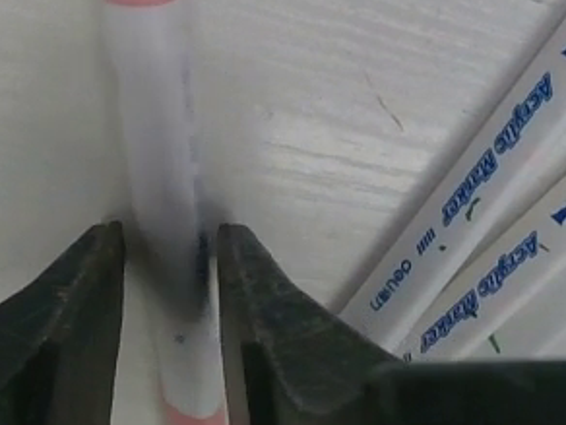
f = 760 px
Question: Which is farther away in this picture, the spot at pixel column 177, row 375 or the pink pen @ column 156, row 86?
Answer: the spot at pixel column 177, row 375

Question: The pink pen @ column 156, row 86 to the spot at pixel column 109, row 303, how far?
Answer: 0.039 metres

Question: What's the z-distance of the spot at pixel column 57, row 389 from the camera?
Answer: 0.085 metres

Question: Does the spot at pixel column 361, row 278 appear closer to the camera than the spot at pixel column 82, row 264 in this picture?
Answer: no

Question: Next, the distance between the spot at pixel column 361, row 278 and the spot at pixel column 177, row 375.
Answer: 0.044 metres

